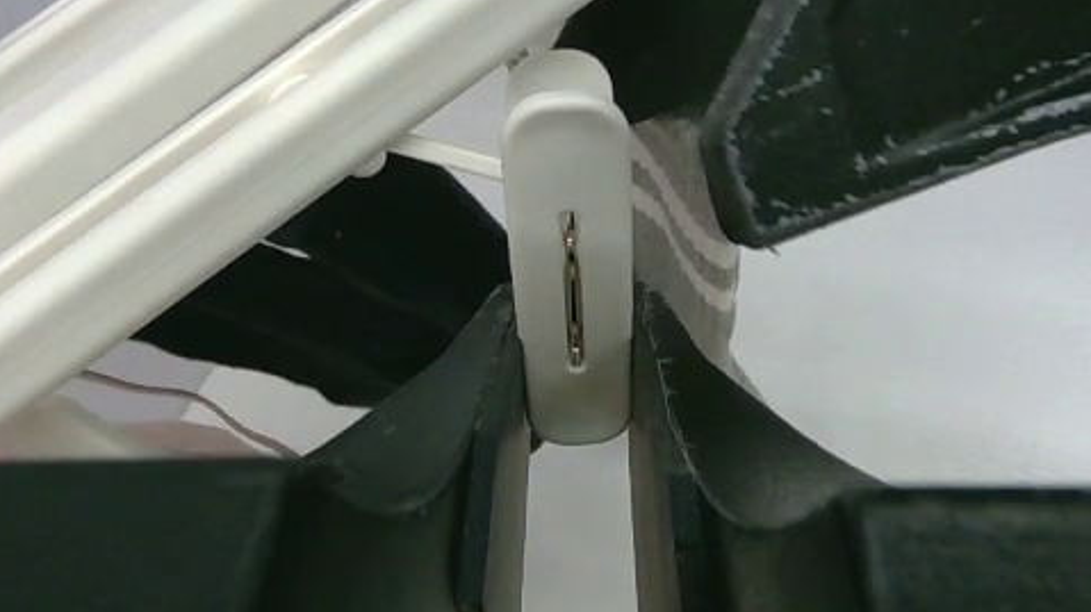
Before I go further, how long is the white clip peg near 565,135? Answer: The estimated length of the white clip peg near 565,135 is 0.057 m.
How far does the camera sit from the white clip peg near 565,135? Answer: Relative to the camera, the white clip peg near 565,135 sits at a depth of 0.110 m.
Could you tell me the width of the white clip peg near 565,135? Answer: In reality, the white clip peg near 565,135 is 0.016 m wide.
